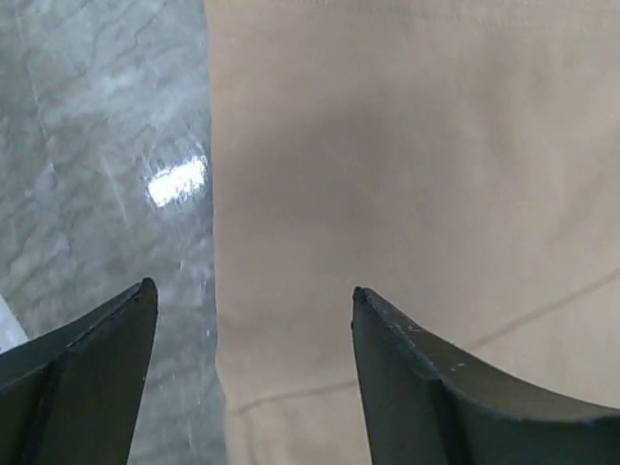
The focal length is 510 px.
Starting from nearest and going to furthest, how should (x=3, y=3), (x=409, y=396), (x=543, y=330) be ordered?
(x=409, y=396), (x=3, y=3), (x=543, y=330)

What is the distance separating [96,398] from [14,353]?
0.061ft

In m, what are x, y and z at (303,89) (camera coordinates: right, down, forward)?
(-0.003, -0.053, 0.187)

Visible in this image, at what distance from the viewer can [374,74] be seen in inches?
7.36

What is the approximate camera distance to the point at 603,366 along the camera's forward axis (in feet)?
0.712

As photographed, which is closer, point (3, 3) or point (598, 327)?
point (3, 3)

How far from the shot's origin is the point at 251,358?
8.34 inches

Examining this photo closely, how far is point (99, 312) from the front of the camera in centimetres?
11.3

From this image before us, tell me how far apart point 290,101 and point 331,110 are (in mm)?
16

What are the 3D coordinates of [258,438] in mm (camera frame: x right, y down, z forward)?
(-23, 91, 221)

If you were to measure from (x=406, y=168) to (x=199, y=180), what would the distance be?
0.080 meters

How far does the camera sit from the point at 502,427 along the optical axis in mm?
54

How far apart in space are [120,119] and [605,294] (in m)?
0.203

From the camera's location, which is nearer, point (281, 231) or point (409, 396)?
point (409, 396)

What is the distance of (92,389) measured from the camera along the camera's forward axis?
0.095 m

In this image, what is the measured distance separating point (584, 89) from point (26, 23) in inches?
8.13

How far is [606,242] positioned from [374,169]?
96 mm

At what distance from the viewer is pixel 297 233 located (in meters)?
0.200

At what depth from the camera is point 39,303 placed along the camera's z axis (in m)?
0.203

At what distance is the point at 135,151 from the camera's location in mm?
190

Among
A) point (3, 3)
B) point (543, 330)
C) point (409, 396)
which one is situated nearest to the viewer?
point (409, 396)

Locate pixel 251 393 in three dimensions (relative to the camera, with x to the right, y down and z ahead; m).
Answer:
(-0.025, 0.069, 0.216)
